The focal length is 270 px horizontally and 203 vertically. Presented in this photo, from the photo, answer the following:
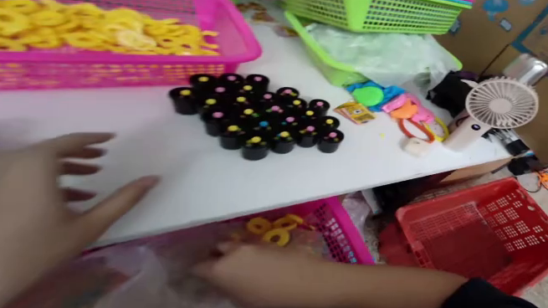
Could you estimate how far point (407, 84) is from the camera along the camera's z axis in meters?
0.477

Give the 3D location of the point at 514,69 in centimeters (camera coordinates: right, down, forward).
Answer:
(32.4, -15.6, 27.6)

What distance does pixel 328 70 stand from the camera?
1.643 ft

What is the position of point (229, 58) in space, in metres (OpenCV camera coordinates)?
(-0.065, -0.185, 0.463)

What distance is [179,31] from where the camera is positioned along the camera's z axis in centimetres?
54.8

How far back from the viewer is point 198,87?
1.502ft

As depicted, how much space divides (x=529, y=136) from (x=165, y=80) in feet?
2.237

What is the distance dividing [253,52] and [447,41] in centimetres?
56.0

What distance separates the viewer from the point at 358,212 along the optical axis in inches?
37.22

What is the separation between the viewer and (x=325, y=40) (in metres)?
0.457

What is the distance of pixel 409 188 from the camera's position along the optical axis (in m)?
1.047

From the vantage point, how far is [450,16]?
411mm

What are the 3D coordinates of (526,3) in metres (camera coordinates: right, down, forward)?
(0.444, -0.388, 0.325)

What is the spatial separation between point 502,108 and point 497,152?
0.659ft

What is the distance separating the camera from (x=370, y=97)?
1.575ft
